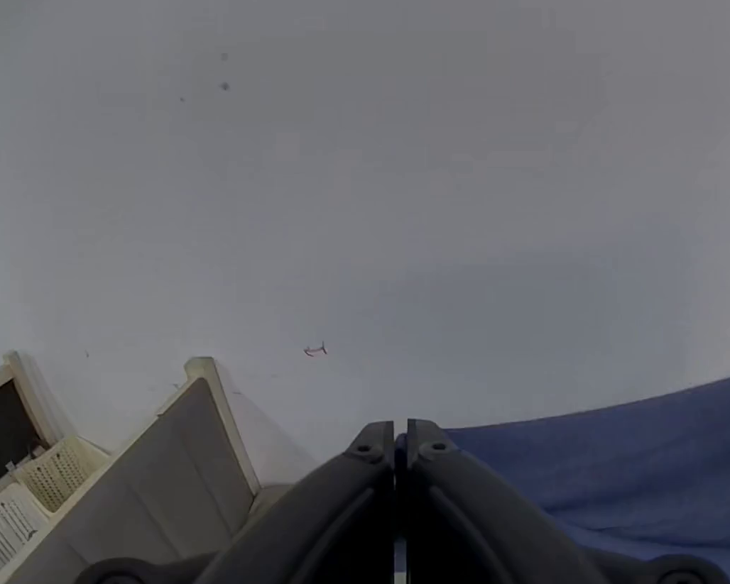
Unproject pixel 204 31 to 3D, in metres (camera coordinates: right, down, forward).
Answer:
(-0.314, -0.483, 0.622)

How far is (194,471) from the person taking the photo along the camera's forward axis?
731 millimetres

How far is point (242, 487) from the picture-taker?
2.893ft

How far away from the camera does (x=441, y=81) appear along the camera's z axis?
591 millimetres

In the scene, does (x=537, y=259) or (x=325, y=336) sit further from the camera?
(x=325, y=336)

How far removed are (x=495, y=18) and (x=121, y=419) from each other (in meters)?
1.361

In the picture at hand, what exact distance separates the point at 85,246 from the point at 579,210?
1.089 meters

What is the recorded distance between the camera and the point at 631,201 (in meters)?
0.595

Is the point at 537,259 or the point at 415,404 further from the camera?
the point at 415,404

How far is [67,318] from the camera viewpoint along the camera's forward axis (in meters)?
0.957

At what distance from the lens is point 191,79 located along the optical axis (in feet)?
2.167

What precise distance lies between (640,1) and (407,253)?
0.633 meters

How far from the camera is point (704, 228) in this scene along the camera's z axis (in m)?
0.578

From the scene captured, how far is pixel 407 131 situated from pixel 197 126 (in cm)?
40.3

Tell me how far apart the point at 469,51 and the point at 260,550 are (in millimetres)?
690

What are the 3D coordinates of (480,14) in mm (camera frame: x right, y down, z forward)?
(182, -451, 535)

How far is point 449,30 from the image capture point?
556 mm

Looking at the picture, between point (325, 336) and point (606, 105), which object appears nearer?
point (606, 105)

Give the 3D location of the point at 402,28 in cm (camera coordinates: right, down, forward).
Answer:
(5.5, -43.3, 56.7)

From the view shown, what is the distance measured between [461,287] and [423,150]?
0.252 meters

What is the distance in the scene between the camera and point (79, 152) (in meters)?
0.765
